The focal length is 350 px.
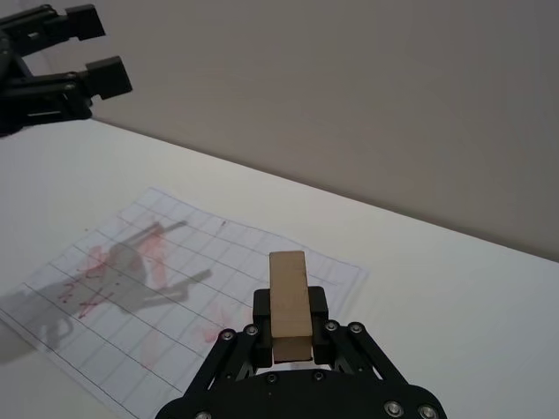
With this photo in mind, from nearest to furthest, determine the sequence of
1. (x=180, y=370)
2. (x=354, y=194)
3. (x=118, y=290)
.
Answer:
(x=180, y=370)
(x=118, y=290)
(x=354, y=194)

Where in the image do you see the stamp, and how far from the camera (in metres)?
(290,302), 0.156 metres

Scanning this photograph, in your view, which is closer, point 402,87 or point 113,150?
point 402,87

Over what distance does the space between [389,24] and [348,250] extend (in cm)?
20.7

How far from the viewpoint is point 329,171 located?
403 millimetres

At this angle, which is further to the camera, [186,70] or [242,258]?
[186,70]

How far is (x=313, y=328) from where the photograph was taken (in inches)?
5.90

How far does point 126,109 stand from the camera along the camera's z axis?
1.683 ft

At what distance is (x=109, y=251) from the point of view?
0.358m

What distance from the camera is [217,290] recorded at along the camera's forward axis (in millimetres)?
316

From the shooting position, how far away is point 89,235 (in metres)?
0.375

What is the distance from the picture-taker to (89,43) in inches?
18.72

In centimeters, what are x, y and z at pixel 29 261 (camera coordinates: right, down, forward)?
(-25.7, 5.4, 35.6)

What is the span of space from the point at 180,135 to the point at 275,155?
152 millimetres

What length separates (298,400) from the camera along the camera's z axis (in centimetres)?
10.0

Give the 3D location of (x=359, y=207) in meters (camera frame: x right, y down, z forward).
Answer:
(0.090, -0.002, 0.390)

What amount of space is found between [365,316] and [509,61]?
23.2 cm

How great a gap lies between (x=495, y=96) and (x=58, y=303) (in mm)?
422
